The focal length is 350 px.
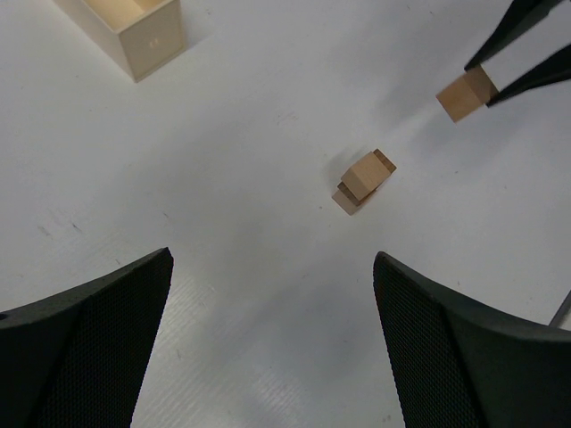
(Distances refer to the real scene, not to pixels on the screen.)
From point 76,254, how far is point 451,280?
39.5 centimetres

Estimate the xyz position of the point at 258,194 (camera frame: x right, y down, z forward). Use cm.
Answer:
(-2.8, -2.3, 37.9)

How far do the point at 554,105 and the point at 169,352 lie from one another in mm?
588

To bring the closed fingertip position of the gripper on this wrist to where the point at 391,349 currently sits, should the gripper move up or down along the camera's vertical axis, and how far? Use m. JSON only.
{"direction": "down", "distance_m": 0.030}

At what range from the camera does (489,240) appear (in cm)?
41.4

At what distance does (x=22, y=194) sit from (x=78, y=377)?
332 millimetres

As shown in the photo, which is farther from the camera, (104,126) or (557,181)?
(557,181)

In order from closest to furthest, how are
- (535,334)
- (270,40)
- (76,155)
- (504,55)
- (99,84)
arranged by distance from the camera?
1. (535,334)
2. (76,155)
3. (99,84)
4. (270,40)
5. (504,55)

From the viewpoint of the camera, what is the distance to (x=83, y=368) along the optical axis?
0.086 meters

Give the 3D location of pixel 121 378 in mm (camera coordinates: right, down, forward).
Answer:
(-50, 50, 106)

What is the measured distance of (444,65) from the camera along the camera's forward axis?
0.472 meters

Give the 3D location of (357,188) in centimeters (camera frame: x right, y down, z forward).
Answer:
(7.0, -2.6, 33.4)

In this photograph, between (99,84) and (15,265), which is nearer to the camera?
(15,265)

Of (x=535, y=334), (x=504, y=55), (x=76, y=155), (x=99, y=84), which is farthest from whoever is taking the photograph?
(x=504, y=55)

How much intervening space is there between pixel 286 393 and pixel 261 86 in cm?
33.7

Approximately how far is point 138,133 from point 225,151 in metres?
0.094

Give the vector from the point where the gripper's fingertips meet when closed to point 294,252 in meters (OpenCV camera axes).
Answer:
(0.017, 0.021, 0.220)

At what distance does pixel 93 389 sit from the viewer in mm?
91

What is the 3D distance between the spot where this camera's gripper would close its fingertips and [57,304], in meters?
0.081

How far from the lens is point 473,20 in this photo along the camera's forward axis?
0.503 metres

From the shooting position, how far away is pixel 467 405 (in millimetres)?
72

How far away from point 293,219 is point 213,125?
139mm

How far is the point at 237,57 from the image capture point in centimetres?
42.0

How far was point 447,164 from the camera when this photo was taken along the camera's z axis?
0.431 meters

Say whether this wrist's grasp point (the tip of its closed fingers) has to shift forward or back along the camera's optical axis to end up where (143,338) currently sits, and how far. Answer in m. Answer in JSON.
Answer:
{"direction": "back", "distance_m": 0.029}

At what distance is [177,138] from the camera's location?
0.380 metres
